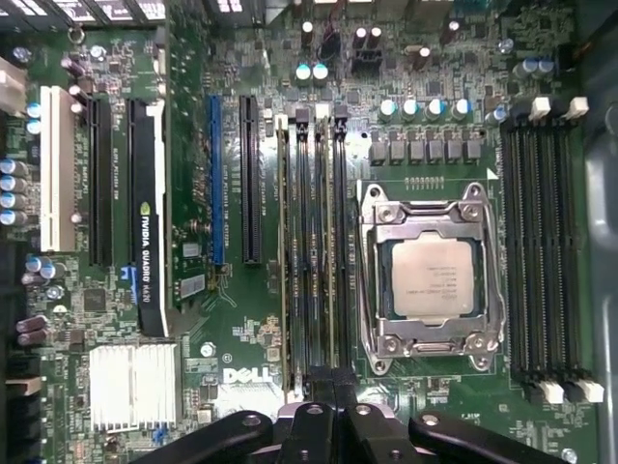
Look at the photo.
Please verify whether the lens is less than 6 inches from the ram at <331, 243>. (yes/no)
No

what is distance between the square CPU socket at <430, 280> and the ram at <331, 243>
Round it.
Straight line: 2 inches.

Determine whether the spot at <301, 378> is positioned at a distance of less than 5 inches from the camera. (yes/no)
No

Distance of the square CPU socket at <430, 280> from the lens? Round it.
It's 8 inches away.

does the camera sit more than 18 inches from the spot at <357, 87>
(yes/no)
No

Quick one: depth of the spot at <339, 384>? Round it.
I'd say 6 inches.

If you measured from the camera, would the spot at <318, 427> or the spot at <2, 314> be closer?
The spot at <318, 427> is closer to the camera.

